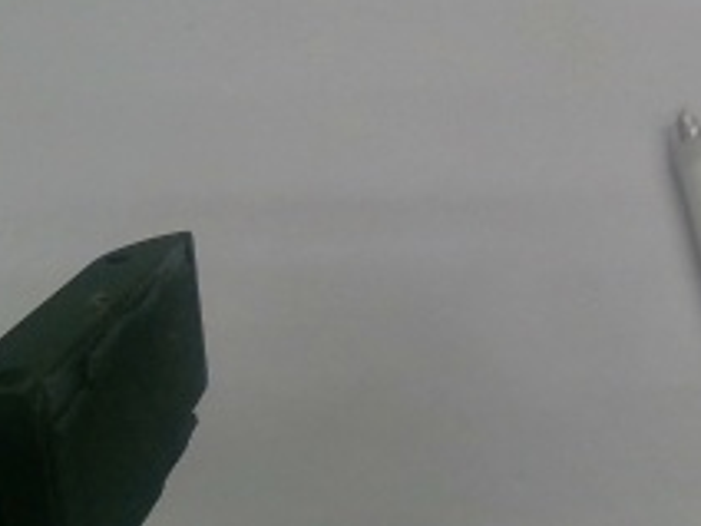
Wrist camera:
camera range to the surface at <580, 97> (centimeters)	21.2
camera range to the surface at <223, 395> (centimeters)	15.7
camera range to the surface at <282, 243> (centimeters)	18.1
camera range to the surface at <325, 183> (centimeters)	19.2
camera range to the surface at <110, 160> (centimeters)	19.8
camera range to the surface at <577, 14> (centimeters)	23.7
